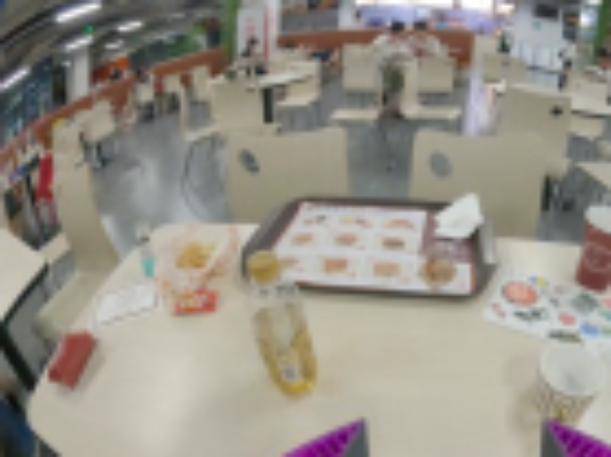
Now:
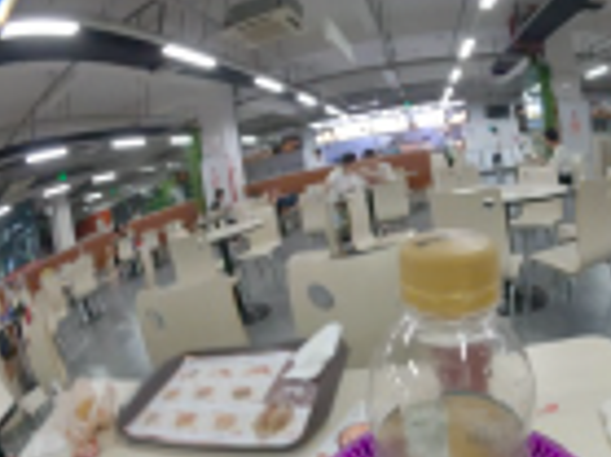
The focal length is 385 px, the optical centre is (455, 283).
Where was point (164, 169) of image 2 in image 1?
[193, 16]
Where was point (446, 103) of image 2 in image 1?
out of view
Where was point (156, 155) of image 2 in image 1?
[187, 4]
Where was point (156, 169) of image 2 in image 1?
[184, 16]
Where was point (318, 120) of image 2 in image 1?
out of view
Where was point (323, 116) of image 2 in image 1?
out of view
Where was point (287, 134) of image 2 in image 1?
out of view
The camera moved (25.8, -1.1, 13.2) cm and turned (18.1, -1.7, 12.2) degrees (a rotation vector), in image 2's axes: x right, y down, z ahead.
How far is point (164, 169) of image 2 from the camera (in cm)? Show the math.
Match in image 1: (193, 16)
Lens distortion: too large to triangulate
Estimated depth ≈ 610.3 cm
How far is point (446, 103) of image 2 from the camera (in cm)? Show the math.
Match in image 1: out of view, so can't triangulate
Estimated depth ≈ 720.9 cm
